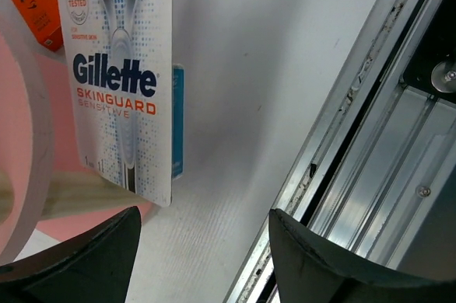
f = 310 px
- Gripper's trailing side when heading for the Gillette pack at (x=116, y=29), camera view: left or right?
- right
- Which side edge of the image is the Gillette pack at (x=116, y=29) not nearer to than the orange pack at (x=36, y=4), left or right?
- left
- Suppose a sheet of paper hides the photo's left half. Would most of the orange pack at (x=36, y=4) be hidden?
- yes
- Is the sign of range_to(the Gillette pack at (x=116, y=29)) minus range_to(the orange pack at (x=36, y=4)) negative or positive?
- negative
